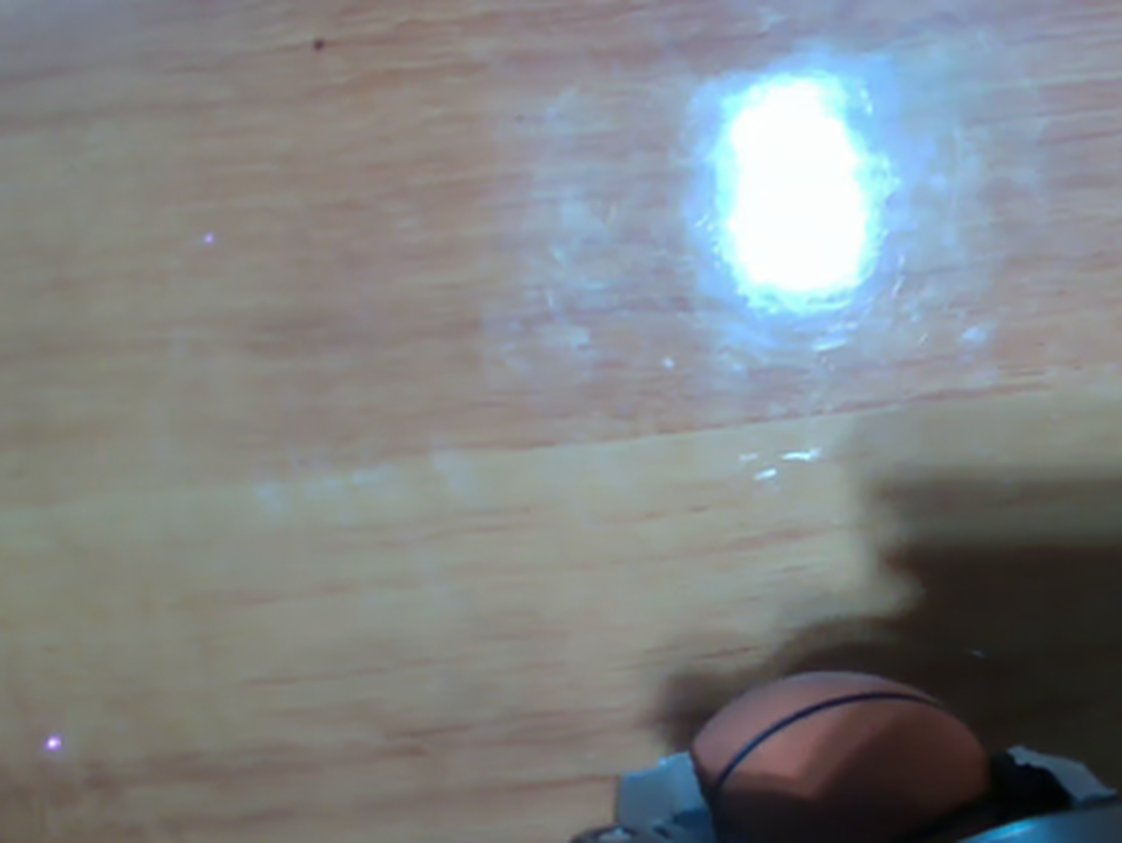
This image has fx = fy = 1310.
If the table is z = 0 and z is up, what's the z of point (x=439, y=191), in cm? 0.0
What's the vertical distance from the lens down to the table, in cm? 37.3
